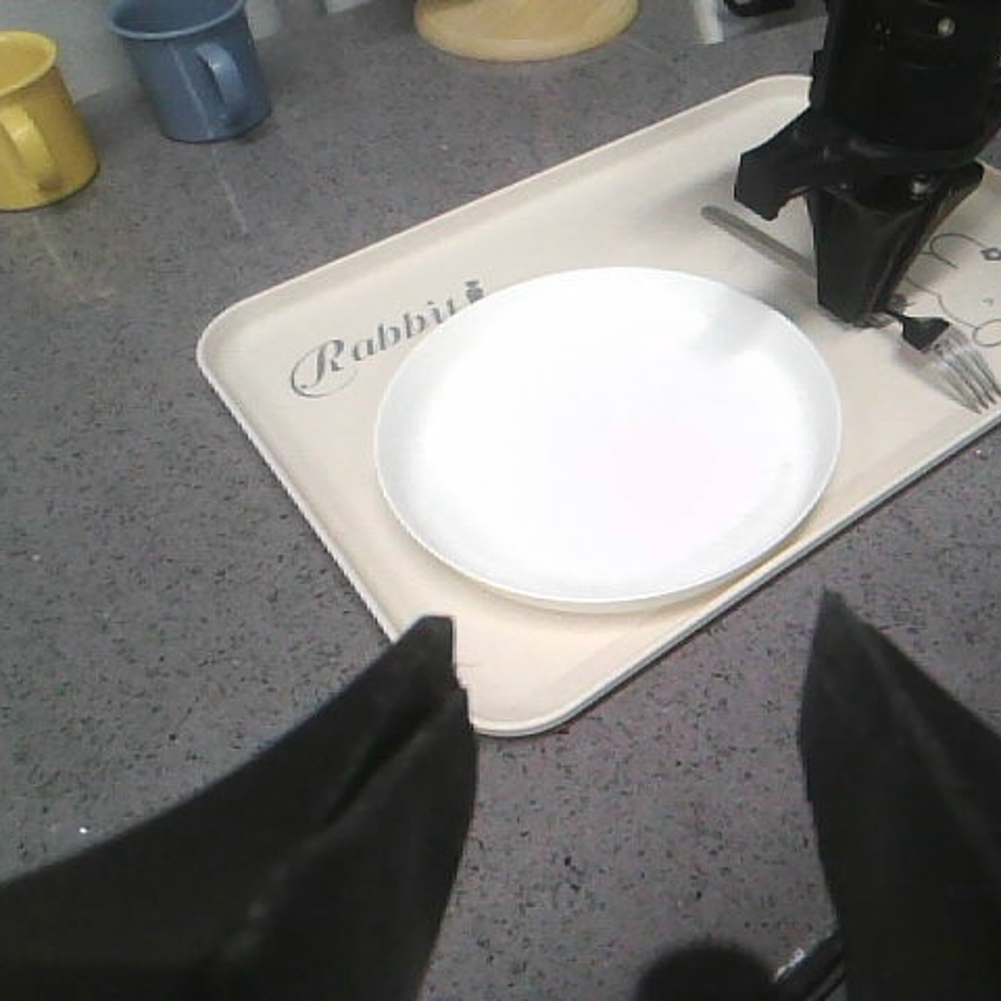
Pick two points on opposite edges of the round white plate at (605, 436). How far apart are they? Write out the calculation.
True size ≈ 18.0 cm
Edges: (376, 438), (839, 438)
Size in the image = 839 - 376 = 463 px
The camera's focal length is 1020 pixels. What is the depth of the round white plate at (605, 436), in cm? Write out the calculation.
Distance from the camera = focal length * true size / size in the image = 1020 * 18.0 / 463 = 39.7 cm
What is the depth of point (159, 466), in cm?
42.1
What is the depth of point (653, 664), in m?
0.347
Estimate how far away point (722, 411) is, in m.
0.419
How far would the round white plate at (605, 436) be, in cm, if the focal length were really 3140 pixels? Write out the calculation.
Distance from the camera = focal length * true size / size in the image = 3140 * 18.0 / 463 = 122.1 cm
